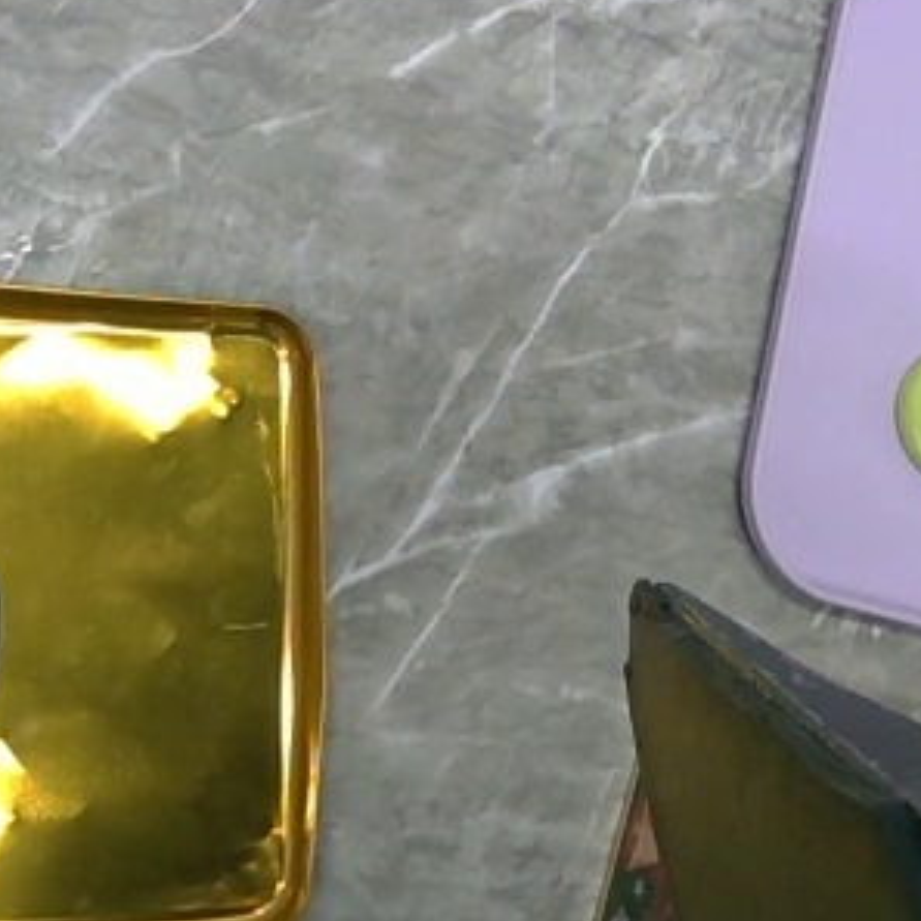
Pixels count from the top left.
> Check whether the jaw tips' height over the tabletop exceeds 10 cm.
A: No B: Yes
B
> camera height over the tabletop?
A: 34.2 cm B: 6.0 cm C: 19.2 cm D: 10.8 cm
A
